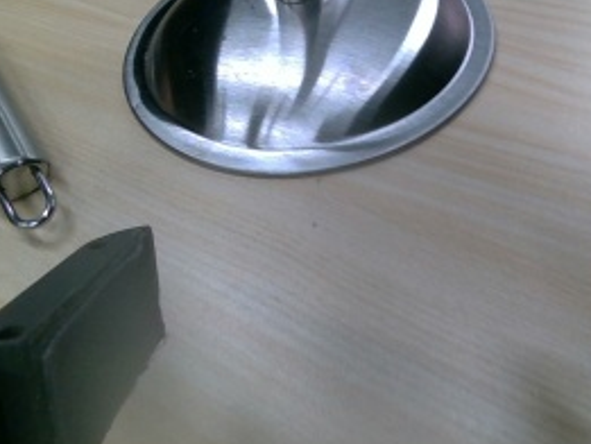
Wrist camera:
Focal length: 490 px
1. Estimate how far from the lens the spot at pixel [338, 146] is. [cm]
15.6 cm
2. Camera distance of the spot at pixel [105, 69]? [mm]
205 mm
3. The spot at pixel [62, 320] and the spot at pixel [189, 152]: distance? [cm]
10.7 cm
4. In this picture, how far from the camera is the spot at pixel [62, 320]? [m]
0.065 m
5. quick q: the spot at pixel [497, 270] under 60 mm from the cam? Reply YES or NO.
NO
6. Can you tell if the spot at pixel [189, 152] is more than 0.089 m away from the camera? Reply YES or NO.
YES
